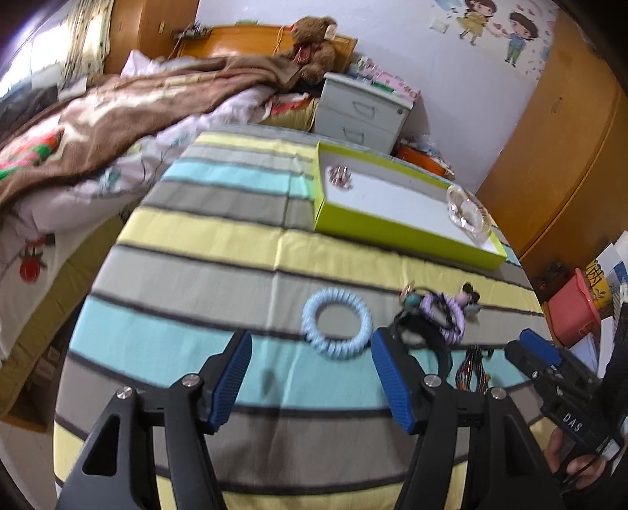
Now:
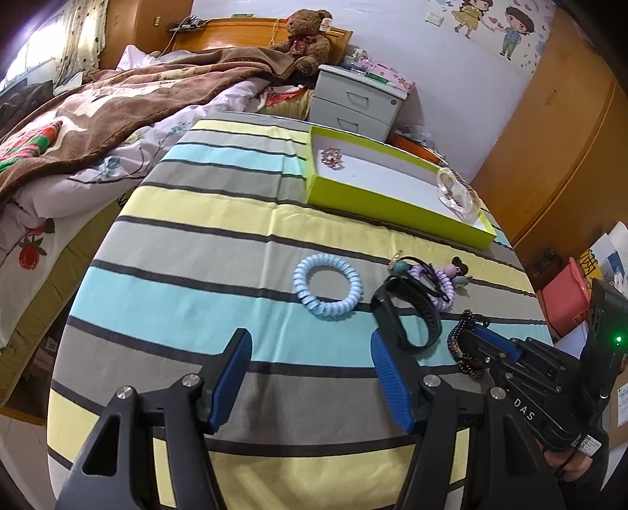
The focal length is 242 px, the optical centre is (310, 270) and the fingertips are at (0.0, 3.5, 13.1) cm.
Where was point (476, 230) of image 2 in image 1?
[488, 254]
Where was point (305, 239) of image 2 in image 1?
[314, 269]
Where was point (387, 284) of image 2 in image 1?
[398, 319]
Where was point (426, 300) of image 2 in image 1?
[438, 334]
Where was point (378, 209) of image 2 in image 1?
[388, 235]
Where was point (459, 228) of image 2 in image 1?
[471, 252]
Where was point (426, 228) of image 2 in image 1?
[436, 253]
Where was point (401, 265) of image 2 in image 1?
[413, 299]
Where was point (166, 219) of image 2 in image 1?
[167, 246]
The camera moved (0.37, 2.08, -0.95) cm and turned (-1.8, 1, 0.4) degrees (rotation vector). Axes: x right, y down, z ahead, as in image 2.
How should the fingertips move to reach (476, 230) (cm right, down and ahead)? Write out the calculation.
Match in image 1: (488, 254)
Lens distortion: too large to triangulate
Depth by eye ≈ 25.8 cm
Right of the camera ≈ 21.6 cm
Down from the camera ≈ -5.1 cm
Offset = (right, down, depth) - fingertips = (21.6, -5.1, 25.8) - (0.0, 3.5, 13.1) = (21.6, -8.6, 12.7) cm
Would closing now pinch that exact spot? no
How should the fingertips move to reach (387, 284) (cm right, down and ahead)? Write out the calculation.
Match in image 1: (398, 319)
Lens distortion: too large to triangulate
Depth by eye ≈ 18.2 cm
Right of the camera ≈ 6.0 cm
Down from the camera ≈ 1.1 cm
Offset = (right, down, depth) - fingertips = (6.0, 1.1, 18.2) - (0.0, 3.5, 13.1) = (6.0, -2.4, 5.1) cm
Would closing now pinch that exact spot? no
